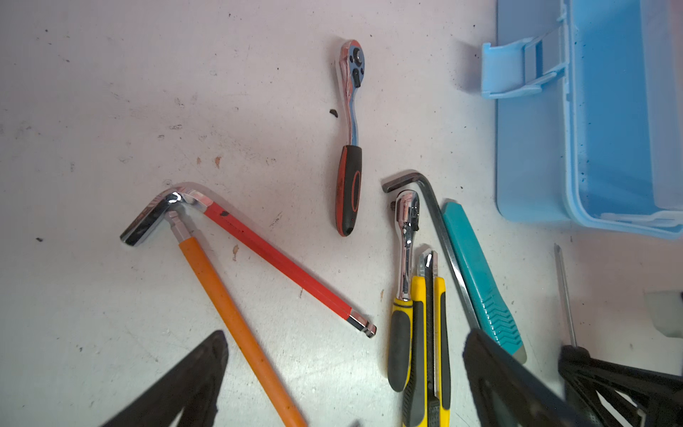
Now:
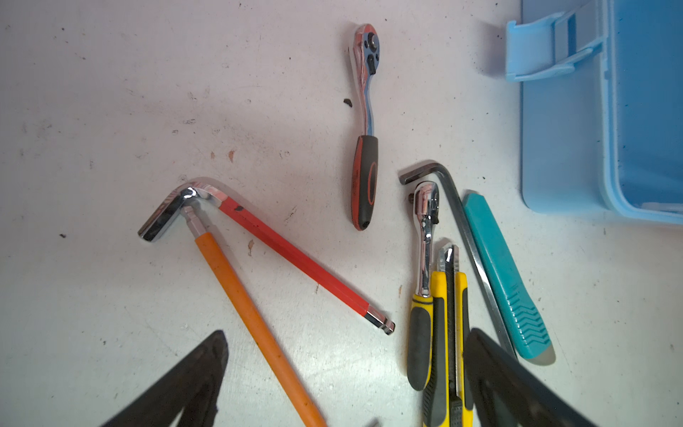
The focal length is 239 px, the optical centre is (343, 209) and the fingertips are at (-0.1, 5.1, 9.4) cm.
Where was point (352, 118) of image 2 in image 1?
[337, 128]
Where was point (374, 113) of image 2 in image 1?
[359, 124]
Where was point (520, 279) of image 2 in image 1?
[494, 283]
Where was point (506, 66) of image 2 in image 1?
[482, 84]
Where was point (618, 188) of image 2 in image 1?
[578, 200]
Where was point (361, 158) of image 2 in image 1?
[345, 166]
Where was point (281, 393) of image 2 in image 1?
[264, 397]
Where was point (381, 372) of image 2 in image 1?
[363, 374]
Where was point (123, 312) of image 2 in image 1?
[102, 318]
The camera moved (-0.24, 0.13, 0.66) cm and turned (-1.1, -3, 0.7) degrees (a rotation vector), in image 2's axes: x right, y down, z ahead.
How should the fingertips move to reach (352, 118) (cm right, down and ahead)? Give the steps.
Match in image 1: (337, 128)
Lens distortion: small
Corrected for the turn = (337, 128) rotated by (1.1, 3, -0.7) degrees = (348, 123)
Disparity in y = 123 - 118 = 5 px, too small to triangulate
Depth by eye: about 20.0 cm
Right of the camera: about 0.7 cm
Down from the camera: about -7.1 cm
From the fingertips = (right, down, depth) - fingertips = (0.7, -7.1, 20.0) - (-0.1, 5.1, 9.4) = (0.8, -12.2, 10.6) cm
If I closed now, would that point be between the fingertips? no
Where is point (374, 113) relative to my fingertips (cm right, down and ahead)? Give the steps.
Match in image 1: (359, 124)
Lens distortion: small
Corrected for the turn = (359, 124) rotated by (1.1, 3, -0.7) degrees = (371, 118)
Disparity in y = 118 - 113 = 5 px, too small to triangulate
Depth by eye: about 20.5 cm
Right of the camera: about 2.7 cm
Down from the camera: about -7.7 cm
From the fingertips = (right, down, depth) - fingertips = (2.7, -7.7, 20.5) - (-0.1, 5.1, 9.4) = (2.8, -12.8, 11.1) cm
If I closed now, would that point be between the fingertips? no
